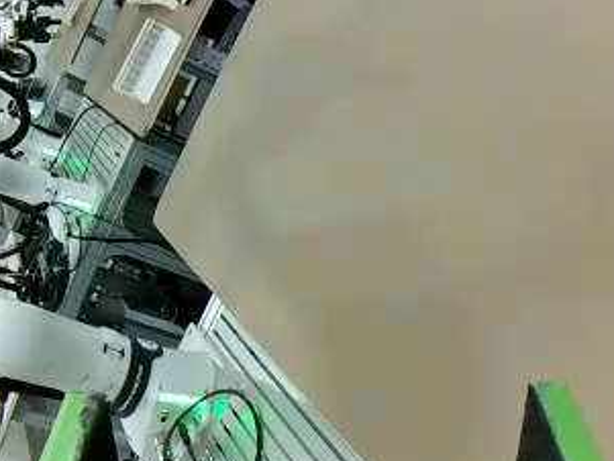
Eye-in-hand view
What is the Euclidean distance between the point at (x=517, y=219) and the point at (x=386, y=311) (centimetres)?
I'd say 15.6 centimetres.

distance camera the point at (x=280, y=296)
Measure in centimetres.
83.1 centimetres or so.

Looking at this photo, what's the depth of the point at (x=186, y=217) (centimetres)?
Somewhere near 113.6 centimetres.

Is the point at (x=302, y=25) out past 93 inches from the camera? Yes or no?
no

